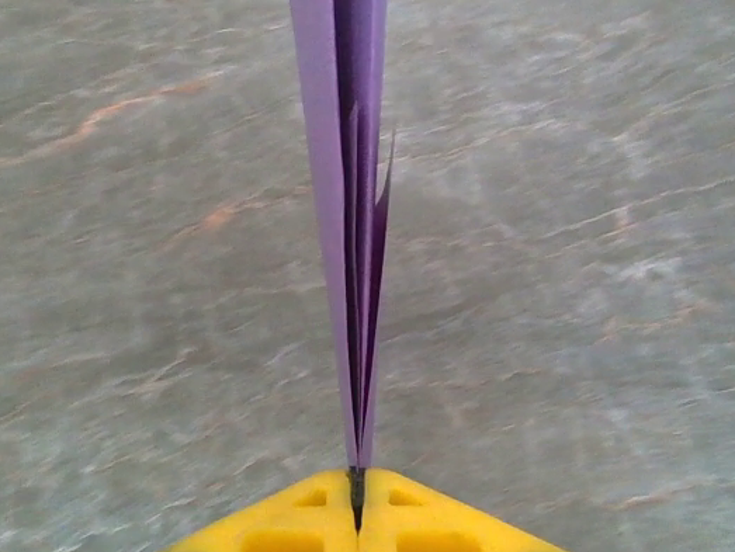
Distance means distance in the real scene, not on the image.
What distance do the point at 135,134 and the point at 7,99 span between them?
99 mm

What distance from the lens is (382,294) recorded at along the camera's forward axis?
0.820 ft

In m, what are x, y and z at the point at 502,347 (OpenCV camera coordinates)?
(0.057, 0.031, 0.233)

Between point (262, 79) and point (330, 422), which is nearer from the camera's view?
point (330, 422)

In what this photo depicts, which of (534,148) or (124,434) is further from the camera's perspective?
(534,148)

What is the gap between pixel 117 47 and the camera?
13.88 inches

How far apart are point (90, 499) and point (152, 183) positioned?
16.1cm

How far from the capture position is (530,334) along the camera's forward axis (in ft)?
0.769

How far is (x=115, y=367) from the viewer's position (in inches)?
9.73

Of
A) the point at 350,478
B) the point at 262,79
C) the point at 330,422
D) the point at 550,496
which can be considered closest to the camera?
the point at 350,478

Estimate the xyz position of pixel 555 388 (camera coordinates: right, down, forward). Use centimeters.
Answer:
(7.7, 4.6, 22.3)

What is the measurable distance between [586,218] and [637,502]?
125 mm

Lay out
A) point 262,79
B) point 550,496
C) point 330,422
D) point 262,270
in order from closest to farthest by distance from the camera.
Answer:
1. point 550,496
2. point 330,422
3. point 262,270
4. point 262,79

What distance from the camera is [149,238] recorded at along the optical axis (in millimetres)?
279

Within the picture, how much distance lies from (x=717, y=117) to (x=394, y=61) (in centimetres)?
17.2

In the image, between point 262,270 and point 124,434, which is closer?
point 124,434

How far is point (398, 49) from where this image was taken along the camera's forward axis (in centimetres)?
32.4

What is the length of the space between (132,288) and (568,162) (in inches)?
8.78

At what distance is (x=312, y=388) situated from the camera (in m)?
0.233

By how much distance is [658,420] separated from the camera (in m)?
0.213

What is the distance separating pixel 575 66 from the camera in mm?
303

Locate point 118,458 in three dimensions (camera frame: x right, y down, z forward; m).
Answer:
(-0.105, 0.077, 0.227)

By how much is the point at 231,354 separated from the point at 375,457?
0.079 m
